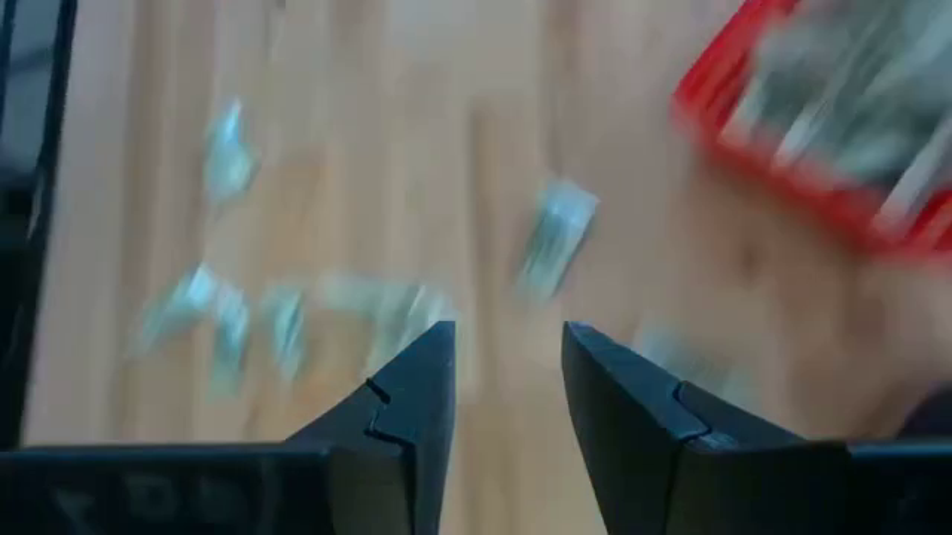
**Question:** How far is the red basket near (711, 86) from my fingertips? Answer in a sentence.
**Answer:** From the fingertips, the distance to the red basket near (711, 86) comes to 14.4cm.

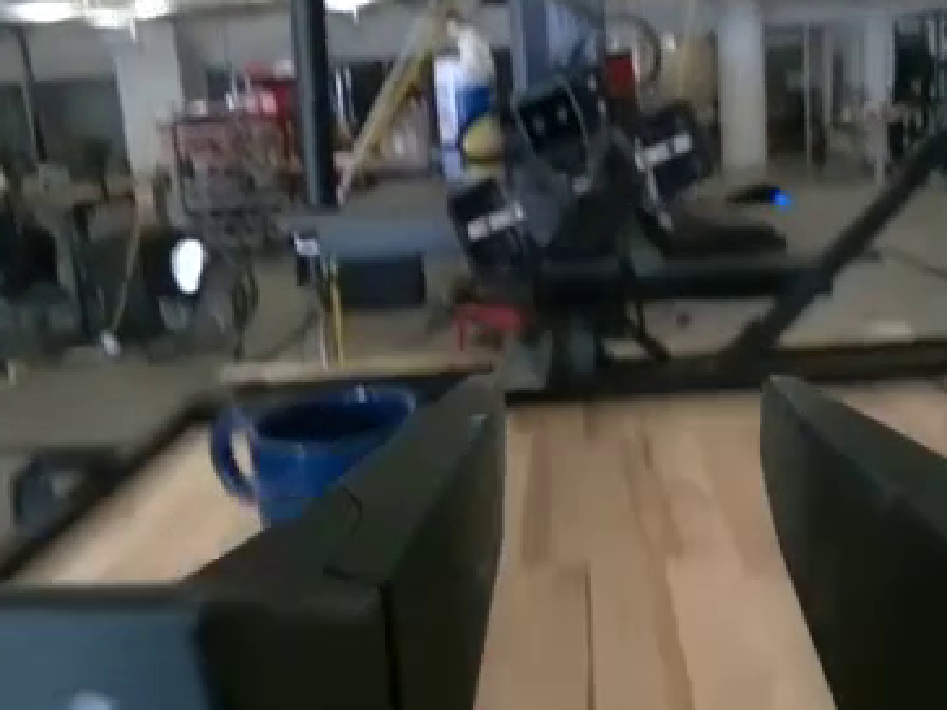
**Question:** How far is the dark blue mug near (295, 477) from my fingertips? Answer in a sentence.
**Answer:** From the fingertips, the distance to the dark blue mug near (295, 477) comes to 38.9cm.

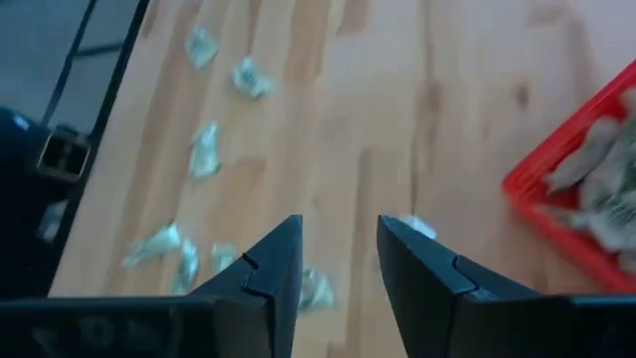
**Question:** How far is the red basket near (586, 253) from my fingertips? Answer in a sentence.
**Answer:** From the fingertips, the distance to the red basket near (586, 253) comes to 14.1cm.

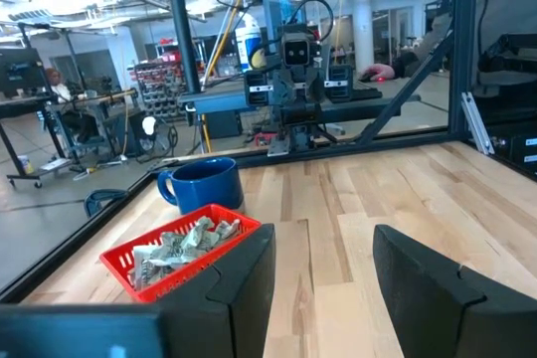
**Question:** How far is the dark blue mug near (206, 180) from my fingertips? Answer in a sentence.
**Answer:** From the fingertips, the distance to the dark blue mug near (206, 180) comes to 35.4cm.

